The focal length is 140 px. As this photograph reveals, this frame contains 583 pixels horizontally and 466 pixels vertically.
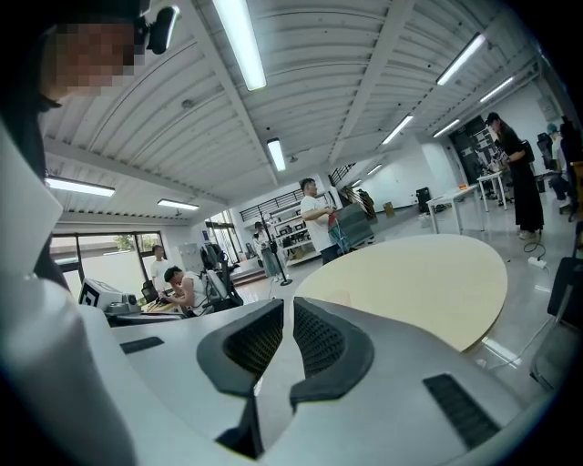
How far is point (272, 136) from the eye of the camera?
2406 mm

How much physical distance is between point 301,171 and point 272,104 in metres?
2.82

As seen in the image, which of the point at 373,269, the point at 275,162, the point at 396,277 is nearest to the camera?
the point at 396,277

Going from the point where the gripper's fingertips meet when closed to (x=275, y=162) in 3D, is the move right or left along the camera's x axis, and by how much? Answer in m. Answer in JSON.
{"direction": "left", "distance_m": 0.271}

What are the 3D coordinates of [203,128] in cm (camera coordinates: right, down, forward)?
(-124.9, -149.6, 155.4)

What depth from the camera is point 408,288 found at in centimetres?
39.2

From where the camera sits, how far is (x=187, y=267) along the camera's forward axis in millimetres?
3730

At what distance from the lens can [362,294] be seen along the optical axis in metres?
0.50

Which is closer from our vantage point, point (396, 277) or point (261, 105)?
point (396, 277)

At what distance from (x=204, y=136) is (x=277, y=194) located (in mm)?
3034

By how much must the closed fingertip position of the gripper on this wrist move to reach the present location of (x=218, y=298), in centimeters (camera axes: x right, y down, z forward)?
(-85.8, 79.2, 137.3)

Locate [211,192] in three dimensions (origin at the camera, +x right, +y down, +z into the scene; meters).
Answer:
(-2.225, -1.100, 3.612)

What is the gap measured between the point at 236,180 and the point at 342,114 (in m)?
3.04

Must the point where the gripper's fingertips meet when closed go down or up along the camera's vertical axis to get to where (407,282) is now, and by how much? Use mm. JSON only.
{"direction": "down", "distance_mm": 156}

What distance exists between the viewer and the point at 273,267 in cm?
351.9

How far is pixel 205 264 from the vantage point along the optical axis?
4.45m

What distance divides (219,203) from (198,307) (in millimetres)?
3438

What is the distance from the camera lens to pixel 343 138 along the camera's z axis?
2937mm

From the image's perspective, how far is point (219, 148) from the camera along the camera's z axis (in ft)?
7.02

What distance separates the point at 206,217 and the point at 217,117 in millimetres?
3558

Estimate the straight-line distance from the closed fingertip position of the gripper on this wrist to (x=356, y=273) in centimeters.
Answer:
74.6

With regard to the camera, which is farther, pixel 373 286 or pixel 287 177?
pixel 287 177

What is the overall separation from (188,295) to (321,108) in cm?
350.4

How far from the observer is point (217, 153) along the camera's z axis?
222.8 centimetres

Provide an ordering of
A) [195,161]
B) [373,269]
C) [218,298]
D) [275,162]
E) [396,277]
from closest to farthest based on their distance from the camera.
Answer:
[396,277] < [373,269] < [218,298] < [195,161] < [275,162]

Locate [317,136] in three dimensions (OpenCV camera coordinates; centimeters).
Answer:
(68.0, -220.7, 284.4)

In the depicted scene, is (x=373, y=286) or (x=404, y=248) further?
(x=404, y=248)
